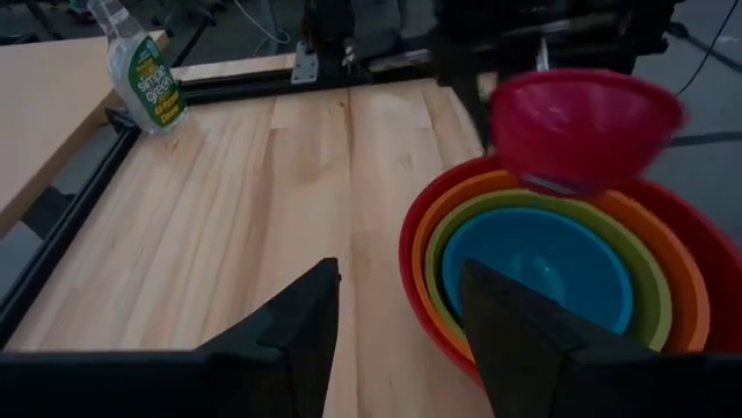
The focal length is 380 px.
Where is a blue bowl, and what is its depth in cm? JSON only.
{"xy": [531, 244], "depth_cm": 37.7}
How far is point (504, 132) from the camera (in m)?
0.226
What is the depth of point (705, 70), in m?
2.315
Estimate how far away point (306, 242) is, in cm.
47.7
